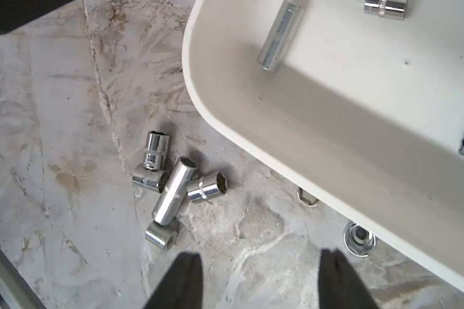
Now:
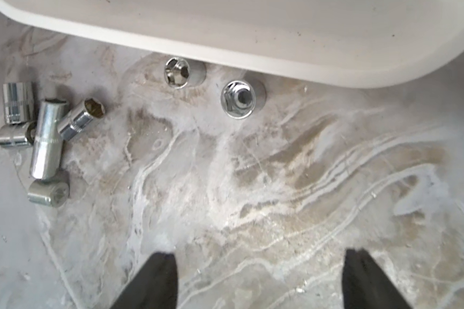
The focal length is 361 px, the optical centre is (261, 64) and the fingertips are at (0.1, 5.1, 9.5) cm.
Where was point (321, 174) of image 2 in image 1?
out of view
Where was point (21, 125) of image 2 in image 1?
[154, 171]
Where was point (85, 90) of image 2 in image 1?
[214, 161]
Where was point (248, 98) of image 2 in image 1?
[364, 236]
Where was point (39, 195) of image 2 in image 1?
[154, 236]
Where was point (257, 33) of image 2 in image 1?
[392, 184]
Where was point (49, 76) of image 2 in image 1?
[185, 135]
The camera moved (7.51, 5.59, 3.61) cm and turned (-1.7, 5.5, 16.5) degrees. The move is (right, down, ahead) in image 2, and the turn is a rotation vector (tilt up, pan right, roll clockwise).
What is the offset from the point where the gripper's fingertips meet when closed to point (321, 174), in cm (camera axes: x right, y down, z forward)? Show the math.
Same point in image 1: out of view, so can't triangulate
Depth by eye ≈ 19.5 cm
Right of the camera ≈ 3.3 cm
Down from the camera ≈ 5.5 cm
Offset = (right, down, depth) - fingertips = (3.3, 5.5, 19.5) - (0.1, 5.1, 9.5) = (3.2, 0.4, 10.0) cm
Between the fingers? no
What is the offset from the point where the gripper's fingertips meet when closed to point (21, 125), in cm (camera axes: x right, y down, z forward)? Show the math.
Same point in image 1: (154, 171)
Lens distortion: small
Without the rotation = (154, 171) rotated by (1.7, -5.5, -16.5) degrees = (151, 194)
Parallax in x = 151 - 21 = 130 px
Pixels from centre = 151 - 261 = -110 px
Depth = (focal length × move right - pixels from centre × move ahead) / parallax = (361 × 7.51 - (-110) × 3.61) / 130 = (2711.11 - (-397.1)) / 130 = 3108.21 / 130 = 23.9 cm
Right of the camera ≈ -15.9 cm
Down from the camera ≈ 3.8 cm
Offset = (right, down, depth) - fingertips = (-15.9, 3.8, 23.9) - (0.1, 5.1, 9.5) = (-16.0, -1.3, 14.4) cm
Between the fingers? no
